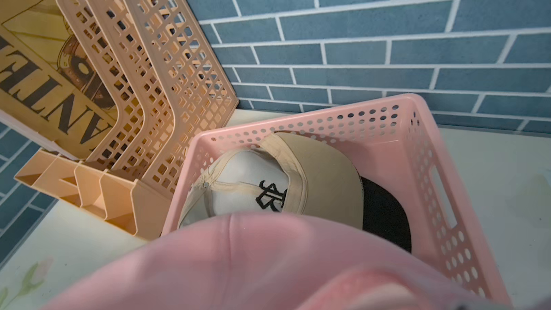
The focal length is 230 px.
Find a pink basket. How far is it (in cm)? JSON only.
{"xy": [386, 132], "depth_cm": 35.3}
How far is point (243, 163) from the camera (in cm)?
30.6
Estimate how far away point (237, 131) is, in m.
0.372
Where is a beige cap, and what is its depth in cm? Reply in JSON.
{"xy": [297, 176], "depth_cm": 27.3}
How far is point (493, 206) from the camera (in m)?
0.287
